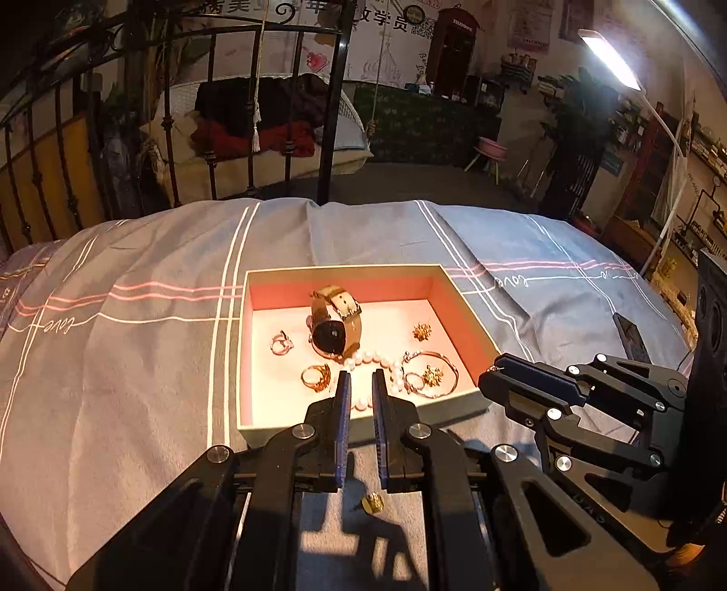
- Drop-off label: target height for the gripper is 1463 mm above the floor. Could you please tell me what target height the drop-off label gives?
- 1463 mm above the floor
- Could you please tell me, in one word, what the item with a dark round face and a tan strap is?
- Watch
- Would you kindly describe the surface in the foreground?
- It is covered with a blue-grey cloth that has white and pink stripes.
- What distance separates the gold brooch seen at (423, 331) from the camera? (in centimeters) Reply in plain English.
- Roughly 27.3 cm.
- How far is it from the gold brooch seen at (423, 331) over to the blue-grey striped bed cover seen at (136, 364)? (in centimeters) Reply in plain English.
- Close to 27.6 cm.
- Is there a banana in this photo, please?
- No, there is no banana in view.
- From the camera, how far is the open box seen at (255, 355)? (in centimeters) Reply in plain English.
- Roughly 22.9 cm.
